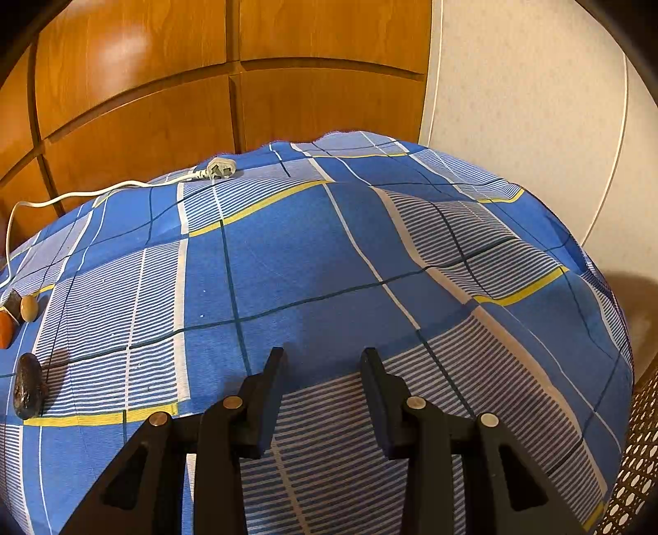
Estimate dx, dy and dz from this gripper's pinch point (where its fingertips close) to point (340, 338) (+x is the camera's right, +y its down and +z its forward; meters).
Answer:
(0.008, -0.008, 0.009)

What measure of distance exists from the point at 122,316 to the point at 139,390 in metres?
0.066

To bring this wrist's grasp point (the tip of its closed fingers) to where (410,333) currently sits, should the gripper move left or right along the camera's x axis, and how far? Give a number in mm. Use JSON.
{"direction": "right", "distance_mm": 50}

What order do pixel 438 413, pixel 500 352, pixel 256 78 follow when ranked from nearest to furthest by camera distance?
pixel 438 413 → pixel 500 352 → pixel 256 78

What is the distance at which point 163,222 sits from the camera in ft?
0.709

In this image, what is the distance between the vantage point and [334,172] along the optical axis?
302 millimetres

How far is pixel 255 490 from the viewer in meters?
0.079

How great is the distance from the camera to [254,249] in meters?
0.189

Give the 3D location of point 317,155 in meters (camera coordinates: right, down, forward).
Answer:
(-0.009, -0.196, 0.342)

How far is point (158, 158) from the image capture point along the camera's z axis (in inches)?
12.51

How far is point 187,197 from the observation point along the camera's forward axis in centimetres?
21.8

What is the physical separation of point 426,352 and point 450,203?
207 mm

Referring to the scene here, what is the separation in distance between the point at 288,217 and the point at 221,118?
0.285 m

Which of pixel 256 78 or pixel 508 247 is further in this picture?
pixel 256 78

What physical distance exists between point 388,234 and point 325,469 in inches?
6.70

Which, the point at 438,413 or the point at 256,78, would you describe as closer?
the point at 438,413

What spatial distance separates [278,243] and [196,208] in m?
0.101

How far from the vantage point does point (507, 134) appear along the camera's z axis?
0.967 ft

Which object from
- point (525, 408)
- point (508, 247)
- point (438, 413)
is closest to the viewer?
point (438, 413)

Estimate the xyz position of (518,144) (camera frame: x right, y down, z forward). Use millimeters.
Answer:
(334, -245, 284)

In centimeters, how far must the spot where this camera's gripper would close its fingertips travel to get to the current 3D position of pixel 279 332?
3.0

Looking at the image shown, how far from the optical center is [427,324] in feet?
0.472

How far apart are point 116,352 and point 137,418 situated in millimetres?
51

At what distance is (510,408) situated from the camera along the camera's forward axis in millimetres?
95

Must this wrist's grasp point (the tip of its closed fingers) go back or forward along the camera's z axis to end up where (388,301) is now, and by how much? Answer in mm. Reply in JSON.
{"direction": "forward", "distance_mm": 28}

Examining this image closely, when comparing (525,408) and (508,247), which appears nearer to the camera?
(525,408)

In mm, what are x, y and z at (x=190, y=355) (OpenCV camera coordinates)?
(-75, 39, 124)
